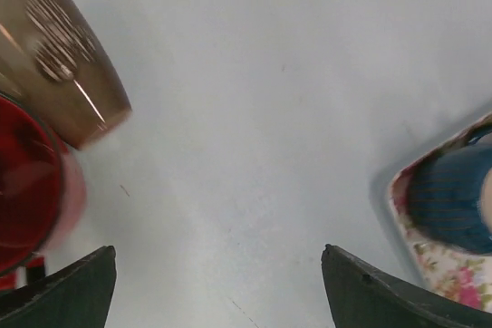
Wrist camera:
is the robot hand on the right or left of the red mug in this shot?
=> Right
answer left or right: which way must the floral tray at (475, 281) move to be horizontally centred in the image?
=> Left
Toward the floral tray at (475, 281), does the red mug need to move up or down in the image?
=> Down
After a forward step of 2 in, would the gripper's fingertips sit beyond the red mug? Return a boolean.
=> False
